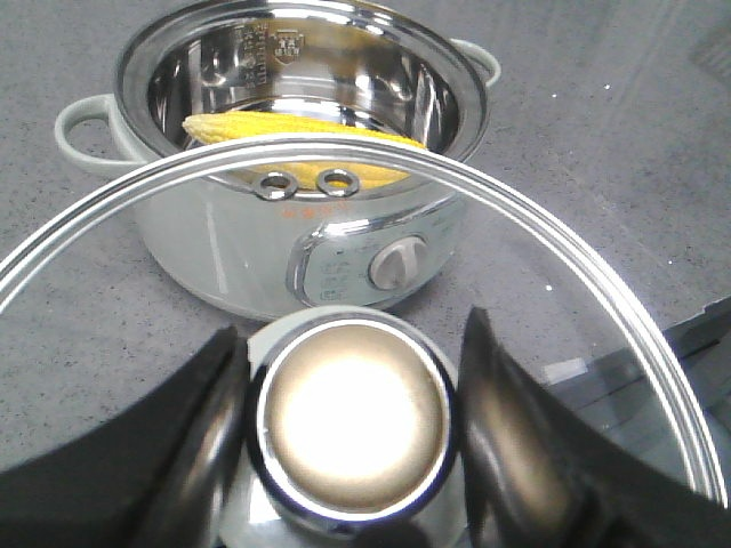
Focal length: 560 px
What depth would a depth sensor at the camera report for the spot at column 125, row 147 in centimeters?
approximately 32.1 cm
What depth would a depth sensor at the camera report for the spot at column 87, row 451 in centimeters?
approximately 7.2 cm
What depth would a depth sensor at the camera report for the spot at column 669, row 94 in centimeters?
approximately 67.4 cm
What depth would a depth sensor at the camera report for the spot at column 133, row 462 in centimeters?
approximately 7.1 cm
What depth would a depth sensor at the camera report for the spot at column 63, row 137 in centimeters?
approximately 31.6 cm
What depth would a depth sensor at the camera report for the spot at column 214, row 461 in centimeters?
approximately 9.2 cm
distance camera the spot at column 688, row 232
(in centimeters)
approximately 50.9 cm
